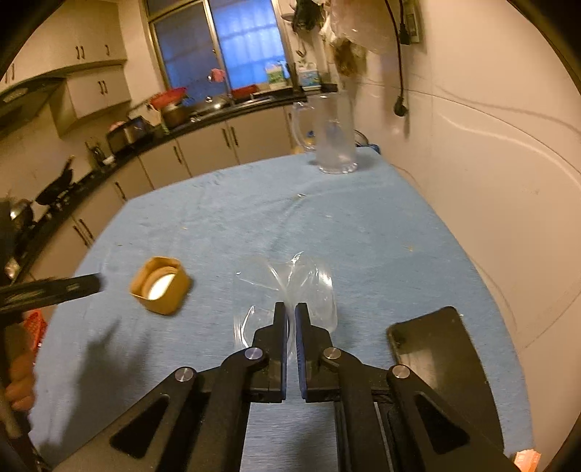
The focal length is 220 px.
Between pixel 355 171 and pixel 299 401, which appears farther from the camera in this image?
pixel 355 171

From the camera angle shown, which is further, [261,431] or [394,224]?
[394,224]

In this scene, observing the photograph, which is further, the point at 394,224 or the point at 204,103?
the point at 204,103

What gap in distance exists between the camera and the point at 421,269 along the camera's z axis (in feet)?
0.687

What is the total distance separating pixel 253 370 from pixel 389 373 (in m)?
0.049

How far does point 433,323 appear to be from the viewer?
0.502ft

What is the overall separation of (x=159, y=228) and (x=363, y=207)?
362 millimetres

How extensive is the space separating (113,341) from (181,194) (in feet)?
1.199

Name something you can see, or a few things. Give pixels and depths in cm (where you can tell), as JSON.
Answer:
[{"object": "glass jug", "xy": [332, 141]}, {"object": "black phone", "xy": [433, 349], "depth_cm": 13.8}, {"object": "clear plastic wrapper", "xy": [312, 283]}]

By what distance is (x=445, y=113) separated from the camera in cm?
30.4

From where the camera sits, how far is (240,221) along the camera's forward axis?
33.4 centimetres

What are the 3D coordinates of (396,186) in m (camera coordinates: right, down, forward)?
(0.186, -0.109, 0.334)

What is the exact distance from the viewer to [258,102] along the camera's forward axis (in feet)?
3.962

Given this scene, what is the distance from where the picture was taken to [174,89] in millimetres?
1261

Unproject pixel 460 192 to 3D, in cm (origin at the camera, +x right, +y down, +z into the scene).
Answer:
(35.6, -11.9, 34.2)

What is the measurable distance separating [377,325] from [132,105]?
7.978ft

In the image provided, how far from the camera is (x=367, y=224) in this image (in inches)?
10.90

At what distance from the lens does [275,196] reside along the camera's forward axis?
1.214ft
